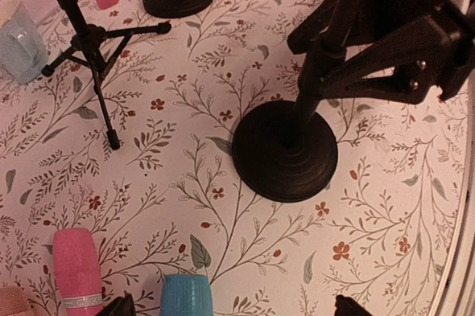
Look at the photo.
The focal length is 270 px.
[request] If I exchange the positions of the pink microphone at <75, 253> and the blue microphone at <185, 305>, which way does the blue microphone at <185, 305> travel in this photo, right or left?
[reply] Left
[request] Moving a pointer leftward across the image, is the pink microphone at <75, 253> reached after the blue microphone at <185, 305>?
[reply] Yes
